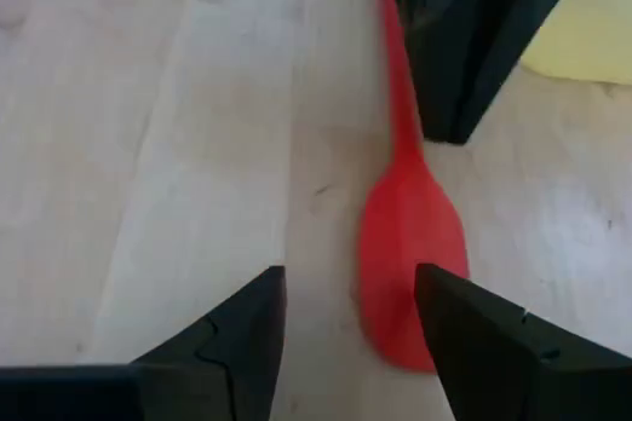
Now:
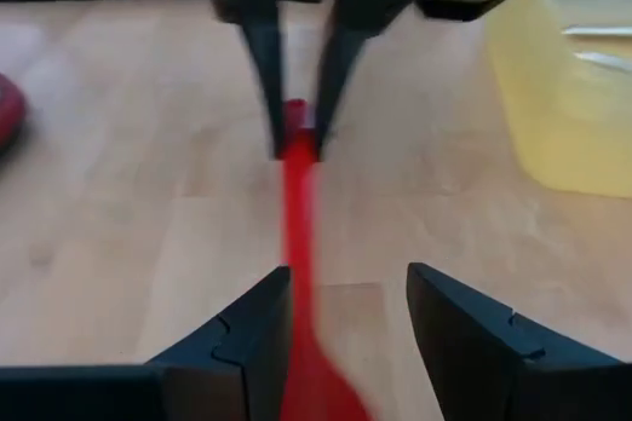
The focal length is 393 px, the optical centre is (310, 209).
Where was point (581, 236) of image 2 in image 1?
[594, 143]
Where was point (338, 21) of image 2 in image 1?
moved
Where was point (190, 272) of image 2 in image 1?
[206, 83]
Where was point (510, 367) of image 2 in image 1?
on the gripper
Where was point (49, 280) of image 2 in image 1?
[17, 49]
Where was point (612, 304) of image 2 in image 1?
[610, 204]
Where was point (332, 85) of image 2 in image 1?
moved
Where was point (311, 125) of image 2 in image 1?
moved
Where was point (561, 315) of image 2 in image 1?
[569, 205]
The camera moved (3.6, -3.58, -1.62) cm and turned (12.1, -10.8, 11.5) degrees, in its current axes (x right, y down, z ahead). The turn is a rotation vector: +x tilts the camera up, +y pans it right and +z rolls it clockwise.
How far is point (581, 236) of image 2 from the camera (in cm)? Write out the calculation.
Match in image 1: (594, 143)
Lens distortion: small
Without the rotation = (594, 143) rotated by (-12.1, 10.8, -11.5) degrees = (699, 151)
Parallax in x = 699 - 581 = 118 px
Pixels from centre = 699 - 310 = 389 px
Depth = (focal length * move right - pixels from centre * move ahead) / parallax = (393 * 3.6 - 389 * (-1.62)) / 118 = (1414.8 - (-630.18)) / 118 = 2044.98 / 118 = 17.3 cm
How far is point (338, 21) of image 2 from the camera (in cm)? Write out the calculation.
Match in image 1: it moved, so can't triangulate
Estimated depth ≈ 15.9 cm
